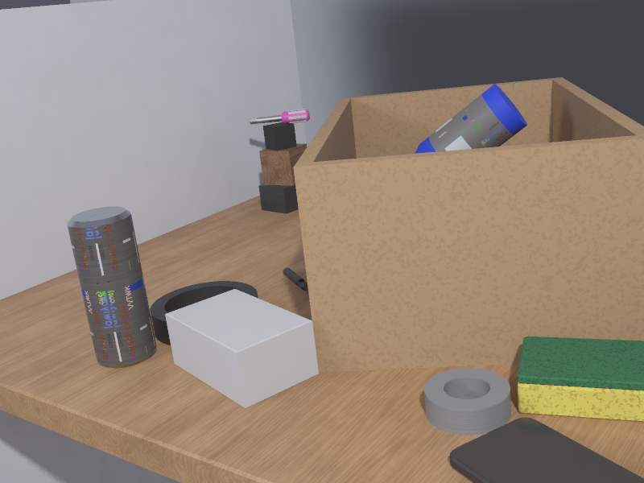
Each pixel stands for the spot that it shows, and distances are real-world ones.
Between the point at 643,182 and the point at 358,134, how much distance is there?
433 mm

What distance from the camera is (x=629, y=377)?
49.6 cm

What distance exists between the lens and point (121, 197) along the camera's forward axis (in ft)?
3.260

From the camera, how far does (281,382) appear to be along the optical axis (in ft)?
1.929

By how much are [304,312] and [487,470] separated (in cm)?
31.2

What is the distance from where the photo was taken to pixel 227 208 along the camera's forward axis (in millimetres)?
1157

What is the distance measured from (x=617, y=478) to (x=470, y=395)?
131 mm

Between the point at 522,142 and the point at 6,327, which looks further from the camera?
the point at 522,142

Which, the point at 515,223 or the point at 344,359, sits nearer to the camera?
the point at 515,223

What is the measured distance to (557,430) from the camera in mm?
500

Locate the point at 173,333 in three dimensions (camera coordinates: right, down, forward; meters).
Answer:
(-0.125, 0.078, 0.641)

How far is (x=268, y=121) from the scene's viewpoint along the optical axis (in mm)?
1090

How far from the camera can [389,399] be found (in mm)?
561

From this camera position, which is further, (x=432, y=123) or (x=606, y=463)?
(x=432, y=123)

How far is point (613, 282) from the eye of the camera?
22.16 inches

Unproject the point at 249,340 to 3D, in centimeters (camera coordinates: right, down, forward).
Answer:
(-5.5, 7.5, 57.2)

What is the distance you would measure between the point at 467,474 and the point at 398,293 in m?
0.164

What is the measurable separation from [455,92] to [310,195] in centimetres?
38.8

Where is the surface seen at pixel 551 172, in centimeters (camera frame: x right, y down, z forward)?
(16.4, -4.9, 54.3)

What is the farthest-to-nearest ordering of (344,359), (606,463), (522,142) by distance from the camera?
(522,142) → (344,359) → (606,463)

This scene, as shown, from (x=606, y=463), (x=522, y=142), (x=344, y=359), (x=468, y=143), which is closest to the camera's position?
(x=606, y=463)

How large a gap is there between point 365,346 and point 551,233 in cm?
16.7

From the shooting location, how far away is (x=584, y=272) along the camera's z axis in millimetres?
563
